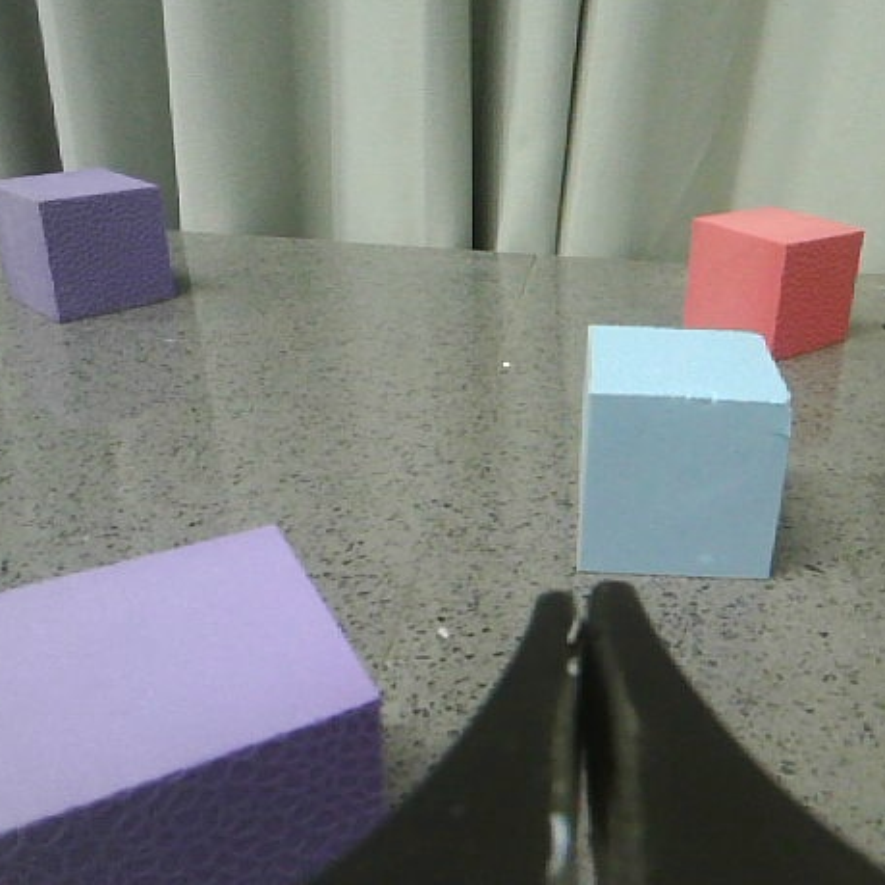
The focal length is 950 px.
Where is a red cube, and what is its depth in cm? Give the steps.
Position in the image: (770, 272)
Endpoints: (689, 267), (852, 296)
Span in pixels = sqrt((852 - 689)^2 + (296 - 267)^2) = 166 px
True span: about 8.4 cm
Distance from the camera = focal length * true span / span in pixels = 950 * 8.4 / 166 = 48.1 cm
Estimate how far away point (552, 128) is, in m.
0.600
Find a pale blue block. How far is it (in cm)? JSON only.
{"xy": [689, 407], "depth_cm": 27.0}
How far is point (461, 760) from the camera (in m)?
0.077
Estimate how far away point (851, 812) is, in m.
0.212
